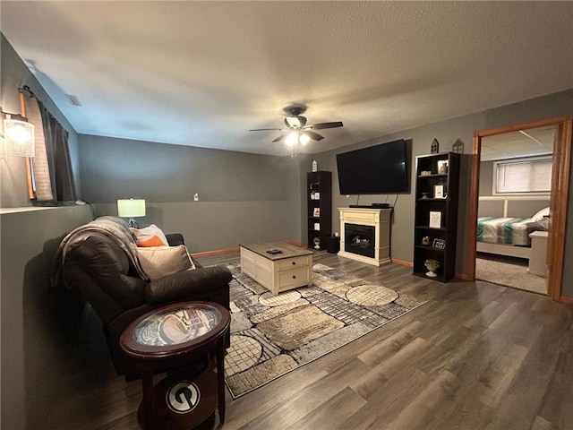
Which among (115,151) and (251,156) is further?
(251,156)

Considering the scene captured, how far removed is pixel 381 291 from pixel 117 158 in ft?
16.4

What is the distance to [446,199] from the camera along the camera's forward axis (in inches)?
128

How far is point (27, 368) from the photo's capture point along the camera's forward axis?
111cm

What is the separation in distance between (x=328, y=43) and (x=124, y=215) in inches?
152

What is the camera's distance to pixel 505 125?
293 centimetres

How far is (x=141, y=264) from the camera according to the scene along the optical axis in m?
1.74

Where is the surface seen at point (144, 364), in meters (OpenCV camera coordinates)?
(-0.64, 0.67, 1.03)

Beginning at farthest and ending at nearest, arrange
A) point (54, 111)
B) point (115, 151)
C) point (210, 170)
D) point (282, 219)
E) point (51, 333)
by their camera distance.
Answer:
point (282, 219) > point (210, 170) > point (115, 151) > point (54, 111) > point (51, 333)

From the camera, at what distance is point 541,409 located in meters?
1.34

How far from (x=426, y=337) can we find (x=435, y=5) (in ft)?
8.01

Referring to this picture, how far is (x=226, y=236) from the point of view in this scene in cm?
532

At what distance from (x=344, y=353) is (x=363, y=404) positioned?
18.0 inches

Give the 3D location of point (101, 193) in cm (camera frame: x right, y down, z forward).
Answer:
(-335, -38, 417)

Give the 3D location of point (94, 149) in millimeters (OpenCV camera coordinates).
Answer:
(-3418, -1171, 4098)

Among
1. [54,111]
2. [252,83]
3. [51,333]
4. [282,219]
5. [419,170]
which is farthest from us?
[282,219]

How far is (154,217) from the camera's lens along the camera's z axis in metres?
4.61

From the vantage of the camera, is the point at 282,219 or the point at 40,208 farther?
the point at 282,219

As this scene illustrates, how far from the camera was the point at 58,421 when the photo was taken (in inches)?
49.9

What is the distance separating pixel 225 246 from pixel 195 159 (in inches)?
79.6

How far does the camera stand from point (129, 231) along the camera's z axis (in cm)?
260

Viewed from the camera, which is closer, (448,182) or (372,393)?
(372,393)

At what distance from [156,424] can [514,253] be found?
18.8 ft
